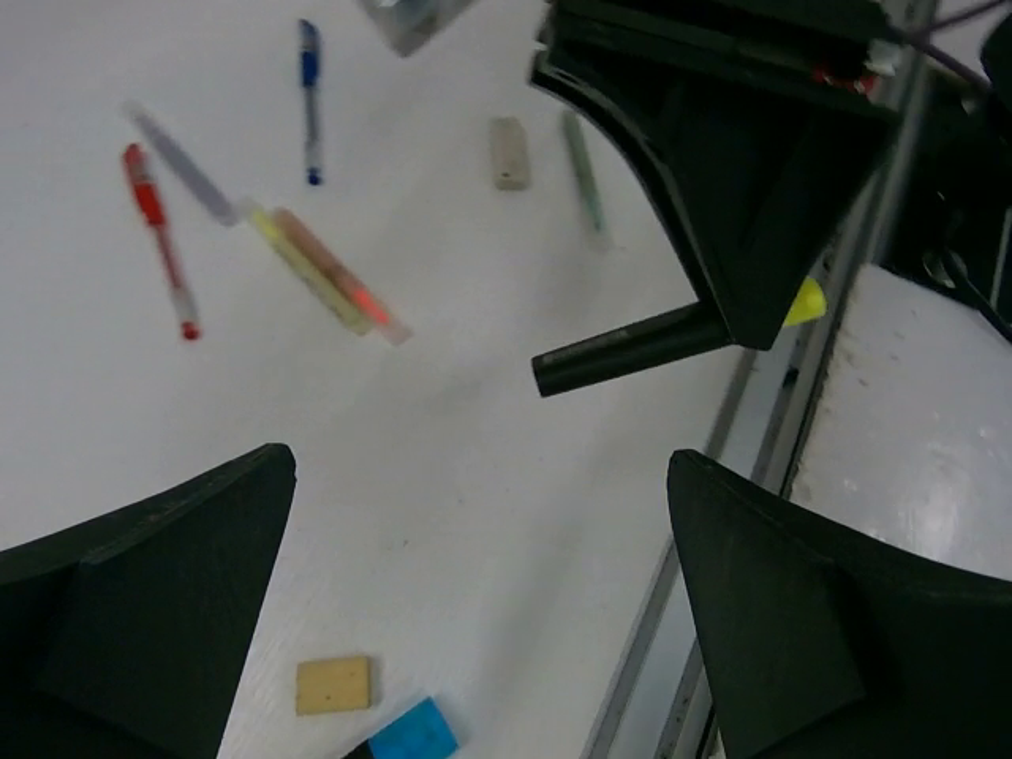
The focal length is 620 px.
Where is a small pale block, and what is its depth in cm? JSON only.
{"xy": [332, 683], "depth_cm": 27.6}
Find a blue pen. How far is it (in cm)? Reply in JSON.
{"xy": [310, 35], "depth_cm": 44.6}
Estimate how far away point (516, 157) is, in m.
0.408
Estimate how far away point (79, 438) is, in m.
0.323
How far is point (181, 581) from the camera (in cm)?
9.8
